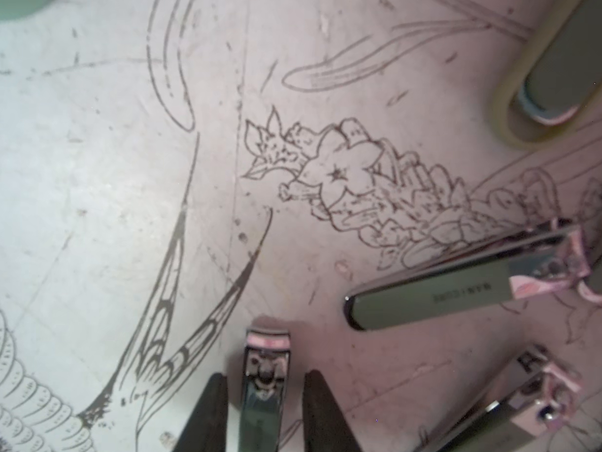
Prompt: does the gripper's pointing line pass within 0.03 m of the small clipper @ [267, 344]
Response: yes

